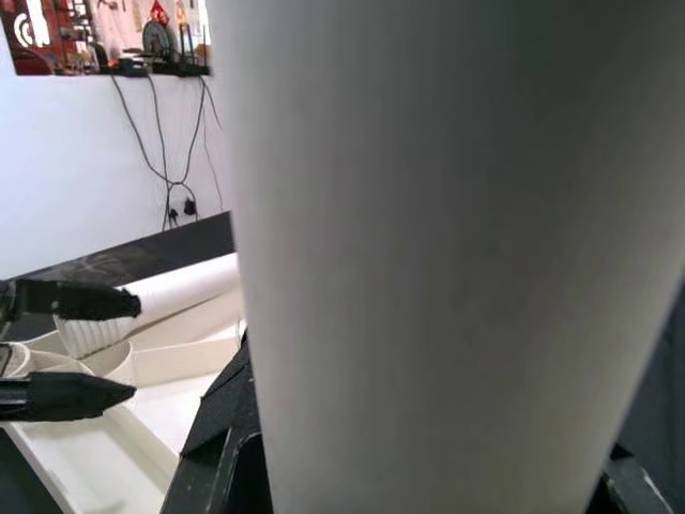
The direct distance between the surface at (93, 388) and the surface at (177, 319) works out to 143mm.
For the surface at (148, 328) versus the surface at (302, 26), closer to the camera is the surface at (302, 26).
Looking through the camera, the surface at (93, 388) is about 233mm away.
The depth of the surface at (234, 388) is 75mm.
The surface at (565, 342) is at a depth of 48mm.
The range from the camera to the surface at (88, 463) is 276mm.
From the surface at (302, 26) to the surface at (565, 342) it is 44mm.
